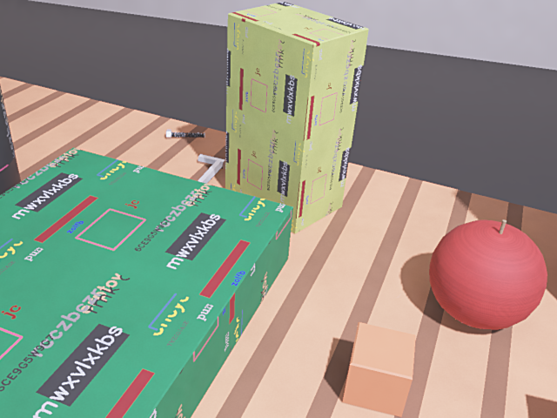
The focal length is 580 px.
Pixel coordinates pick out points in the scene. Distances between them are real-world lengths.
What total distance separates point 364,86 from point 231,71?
8.092ft

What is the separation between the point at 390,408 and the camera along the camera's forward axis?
34.9cm

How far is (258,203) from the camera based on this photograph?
44.0cm

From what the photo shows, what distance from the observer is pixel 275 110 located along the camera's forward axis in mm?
457

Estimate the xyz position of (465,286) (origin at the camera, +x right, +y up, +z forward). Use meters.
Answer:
(0.123, -0.051, 0.383)

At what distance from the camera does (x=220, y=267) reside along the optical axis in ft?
1.231

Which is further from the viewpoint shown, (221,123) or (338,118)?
(221,123)

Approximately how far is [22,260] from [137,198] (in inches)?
3.83

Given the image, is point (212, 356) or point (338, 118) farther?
point (338, 118)

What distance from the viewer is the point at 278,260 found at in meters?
0.441

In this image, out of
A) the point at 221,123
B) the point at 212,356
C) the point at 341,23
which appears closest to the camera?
the point at 212,356

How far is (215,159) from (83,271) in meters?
0.241

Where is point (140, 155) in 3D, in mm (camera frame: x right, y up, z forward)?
(-142, 55, 594)

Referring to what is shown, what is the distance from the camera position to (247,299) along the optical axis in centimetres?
38.8

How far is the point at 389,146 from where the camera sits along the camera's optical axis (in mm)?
2336

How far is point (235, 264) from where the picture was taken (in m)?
0.379

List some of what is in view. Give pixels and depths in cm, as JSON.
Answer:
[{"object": "box", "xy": [291, 106], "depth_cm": 44.3}, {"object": "hex key", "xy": [213, 168], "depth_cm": 56.6}, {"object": "bolt", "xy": [183, 134], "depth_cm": 62.5}, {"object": "block", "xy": [380, 369], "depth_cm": 33.4}]

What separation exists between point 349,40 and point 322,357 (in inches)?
9.08
